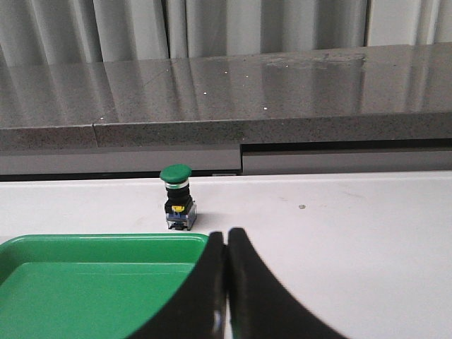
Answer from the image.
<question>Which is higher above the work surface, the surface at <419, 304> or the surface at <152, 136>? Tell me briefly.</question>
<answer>The one that's higher is the surface at <152, 136>.</answer>
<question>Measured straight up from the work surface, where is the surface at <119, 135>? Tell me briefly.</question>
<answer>The surface at <119, 135> is 3.1 inches above the work surface.</answer>
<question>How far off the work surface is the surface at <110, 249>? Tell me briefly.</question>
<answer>The surface at <110, 249> is 0.6 inches above the work surface.</answer>
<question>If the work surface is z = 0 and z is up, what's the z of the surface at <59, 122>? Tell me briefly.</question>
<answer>Measured up from the work surface, the surface at <59, 122> is at 3.8 inches.</answer>
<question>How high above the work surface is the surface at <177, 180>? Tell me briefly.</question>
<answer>Measured up from the work surface, the surface at <177, 180> is at 2.8 inches.</answer>
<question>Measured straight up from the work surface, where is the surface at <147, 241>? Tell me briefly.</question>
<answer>The surface at <147, 241> is 1.0 inches above the work surface.</answer>
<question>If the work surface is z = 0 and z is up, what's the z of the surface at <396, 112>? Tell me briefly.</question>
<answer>Measured up from the work surface, the surface at <396, 112> is at 3.8 inches.</answer>
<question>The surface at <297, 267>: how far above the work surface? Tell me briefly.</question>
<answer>The surface at <297, 267> is 0.0 inches above the work surface.</answer>
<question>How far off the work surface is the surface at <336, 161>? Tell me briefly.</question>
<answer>The surface at <336, 161> is 0.7 inches above the work surface.</answer>
